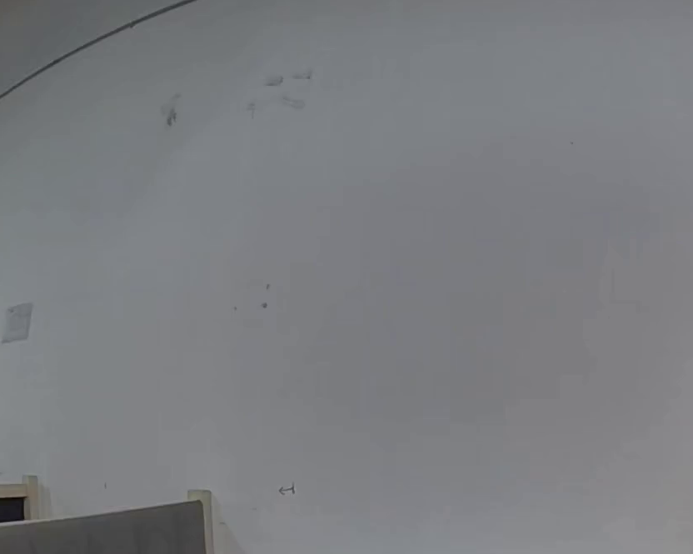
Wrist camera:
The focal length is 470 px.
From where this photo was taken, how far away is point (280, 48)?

1923 millimeters.

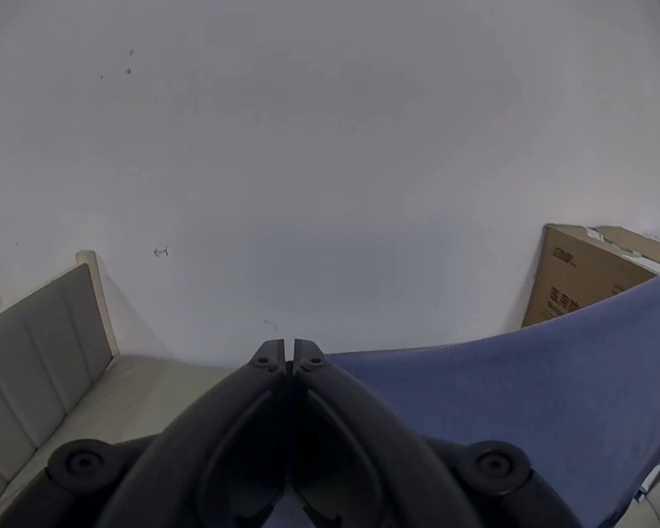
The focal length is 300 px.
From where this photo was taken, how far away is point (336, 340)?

935 millimeters.

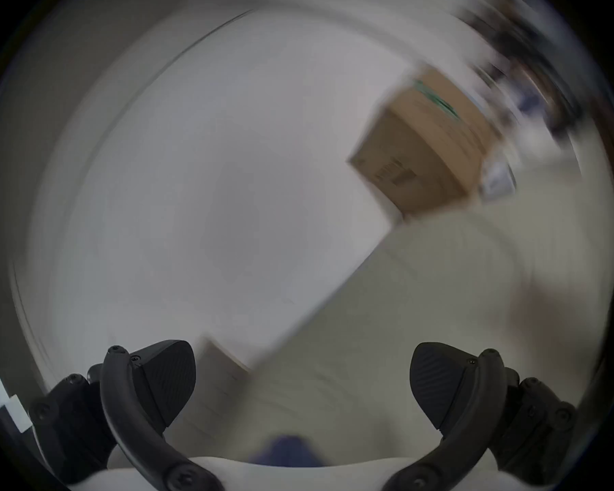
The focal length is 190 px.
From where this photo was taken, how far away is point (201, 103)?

1054 millimeters.

